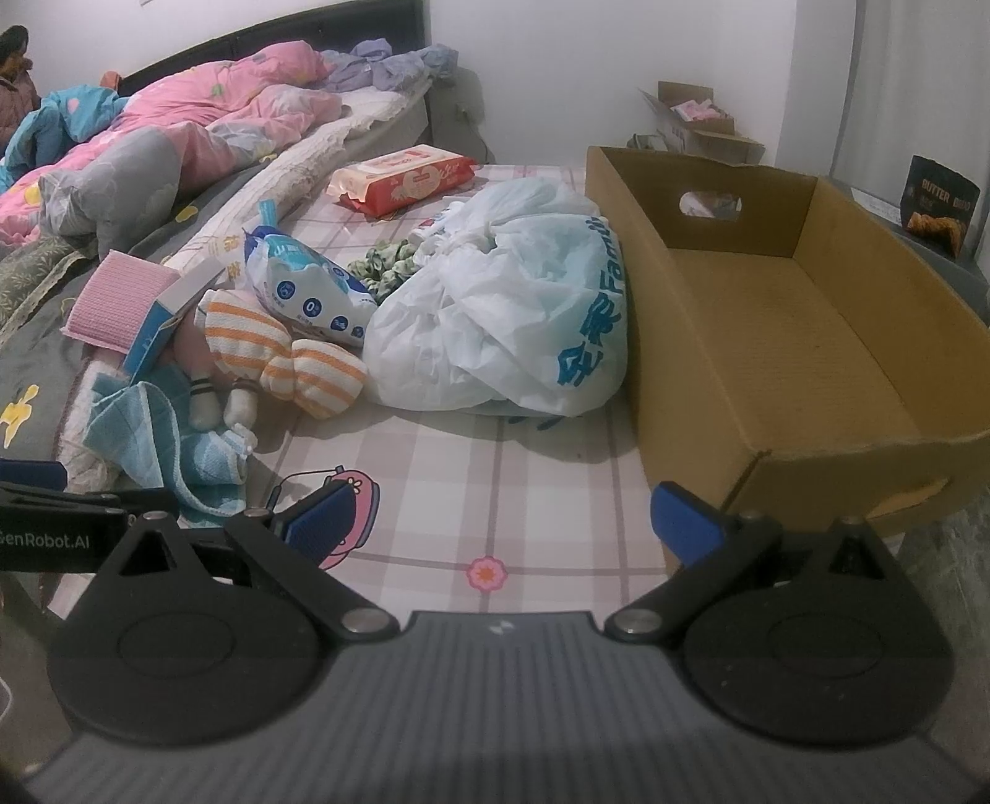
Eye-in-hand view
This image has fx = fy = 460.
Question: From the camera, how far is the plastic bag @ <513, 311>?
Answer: 9.2 in.

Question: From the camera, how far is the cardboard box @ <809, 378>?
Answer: 12.6 in.

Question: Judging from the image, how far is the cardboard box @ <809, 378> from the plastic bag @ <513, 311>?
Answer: Straight line: 10.4 in.

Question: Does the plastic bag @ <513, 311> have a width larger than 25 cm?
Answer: no

